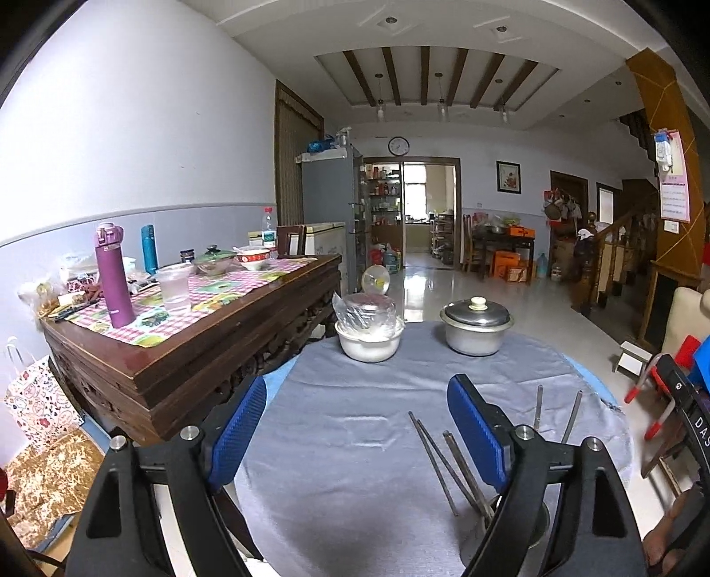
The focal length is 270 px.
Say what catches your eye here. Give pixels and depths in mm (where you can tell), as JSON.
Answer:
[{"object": "covered bowl", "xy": [369, 333], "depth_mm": 662}, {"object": "round table", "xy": [596, 386]}, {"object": "lidded pot", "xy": [476, 326], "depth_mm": 659}, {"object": "grey cloth", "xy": [355, 421], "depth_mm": 490}, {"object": "metal holder", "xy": [477, 539]}]

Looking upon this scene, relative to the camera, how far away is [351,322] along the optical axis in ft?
2.222

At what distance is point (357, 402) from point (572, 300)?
384.8 cm

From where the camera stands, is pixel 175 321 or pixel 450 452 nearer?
pixel 450 452

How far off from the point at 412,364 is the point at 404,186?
179.28 inches

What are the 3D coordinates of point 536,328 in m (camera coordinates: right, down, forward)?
(1.747, 0.226, 2.195)

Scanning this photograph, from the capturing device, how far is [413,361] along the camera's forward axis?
2.291ft

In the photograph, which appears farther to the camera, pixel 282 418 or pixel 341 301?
pixel 341 301

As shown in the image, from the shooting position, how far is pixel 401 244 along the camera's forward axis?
481.6 cm

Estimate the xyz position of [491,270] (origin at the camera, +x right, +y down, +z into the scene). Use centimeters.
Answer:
(232.8, -57.8, 418.6)

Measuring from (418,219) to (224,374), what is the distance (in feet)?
16.199

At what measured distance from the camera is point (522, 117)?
2.999 m

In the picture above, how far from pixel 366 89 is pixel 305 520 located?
409.0 cm

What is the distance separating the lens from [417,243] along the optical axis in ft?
16.694

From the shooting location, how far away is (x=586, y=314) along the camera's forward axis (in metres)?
2.335

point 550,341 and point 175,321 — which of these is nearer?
point 175,321

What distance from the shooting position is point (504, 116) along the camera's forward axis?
2.365m

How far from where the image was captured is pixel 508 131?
11.896ft
